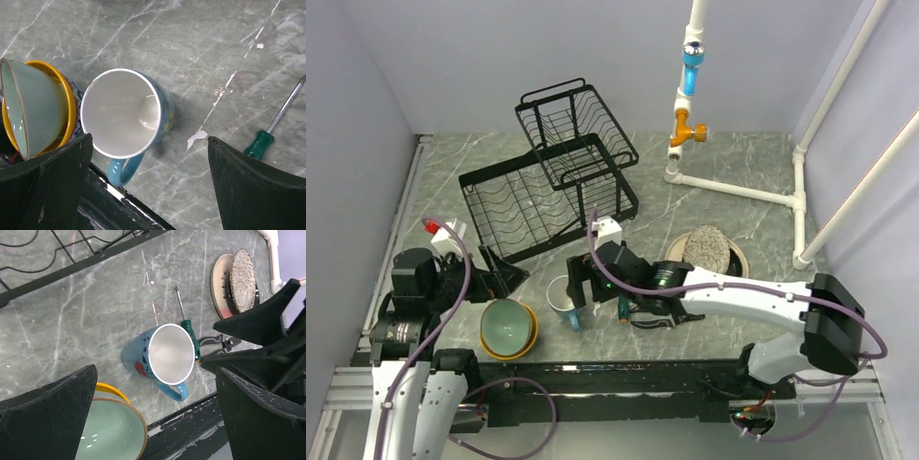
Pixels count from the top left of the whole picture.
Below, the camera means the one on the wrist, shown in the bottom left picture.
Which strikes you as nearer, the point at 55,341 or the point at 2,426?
the point at 2,426

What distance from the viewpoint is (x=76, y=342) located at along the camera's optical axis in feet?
1.018

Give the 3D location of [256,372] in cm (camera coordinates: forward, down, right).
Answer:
(21.5, 3.0, 11.2)

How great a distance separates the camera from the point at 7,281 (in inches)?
10.34

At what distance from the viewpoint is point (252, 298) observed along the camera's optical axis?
553 millimetres

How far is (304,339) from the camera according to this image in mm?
164

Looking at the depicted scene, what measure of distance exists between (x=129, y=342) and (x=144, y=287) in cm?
11.1

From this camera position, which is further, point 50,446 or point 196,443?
point 196,443

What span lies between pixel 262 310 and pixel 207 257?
11.50 inches

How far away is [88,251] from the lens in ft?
1.095

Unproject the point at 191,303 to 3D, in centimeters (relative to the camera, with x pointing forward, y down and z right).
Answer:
(45.5, -9.3, 8.5)

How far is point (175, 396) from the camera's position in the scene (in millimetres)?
319

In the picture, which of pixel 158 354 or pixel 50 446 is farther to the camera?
pixel 158 354

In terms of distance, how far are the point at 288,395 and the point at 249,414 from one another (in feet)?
1.715

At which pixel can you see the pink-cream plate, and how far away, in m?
[220,280], 0.512 m

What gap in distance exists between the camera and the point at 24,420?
0.075 m

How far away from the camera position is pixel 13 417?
0.229 ft

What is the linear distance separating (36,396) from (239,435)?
0.097 metres
